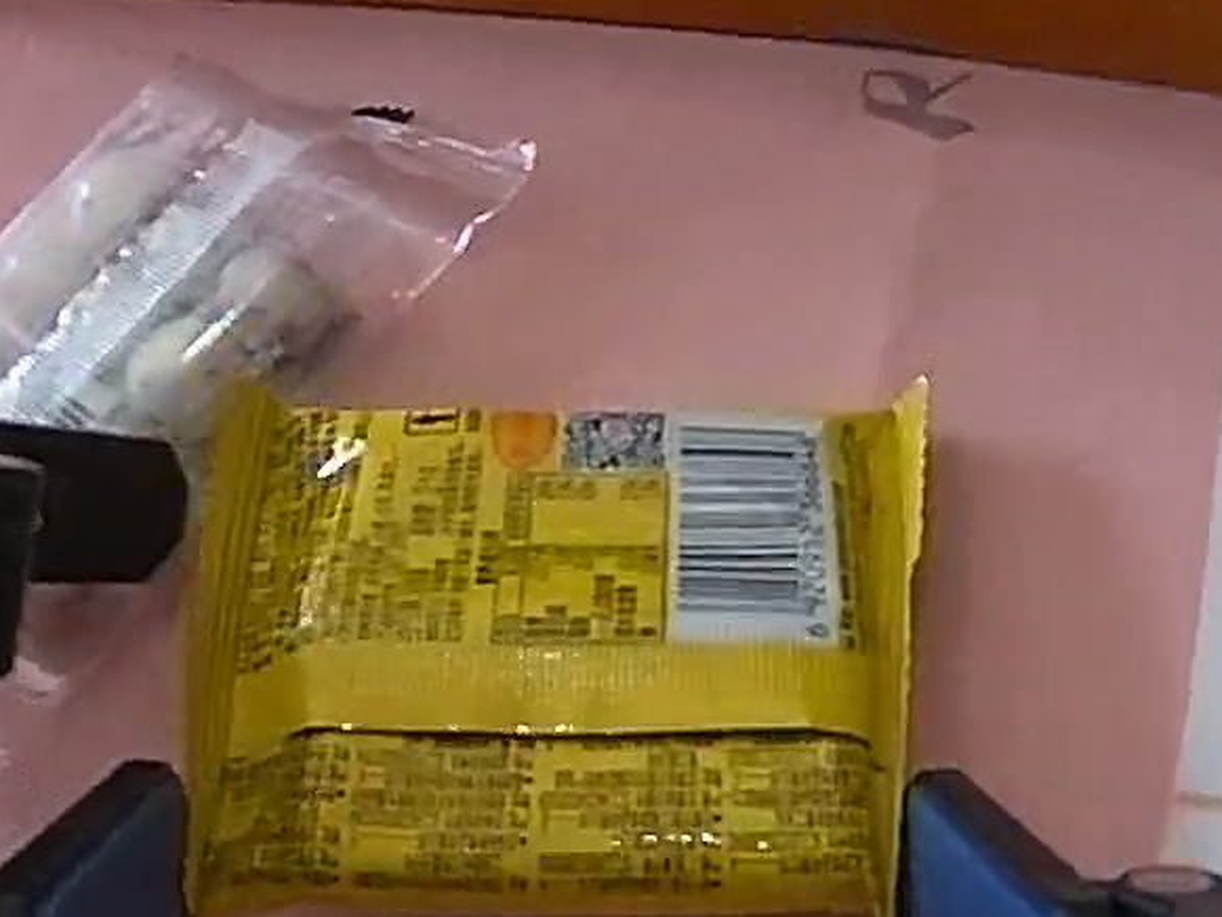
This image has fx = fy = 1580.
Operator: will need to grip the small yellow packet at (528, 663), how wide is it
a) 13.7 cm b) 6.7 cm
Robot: b
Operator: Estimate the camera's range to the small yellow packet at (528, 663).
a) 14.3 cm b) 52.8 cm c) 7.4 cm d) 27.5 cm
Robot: a
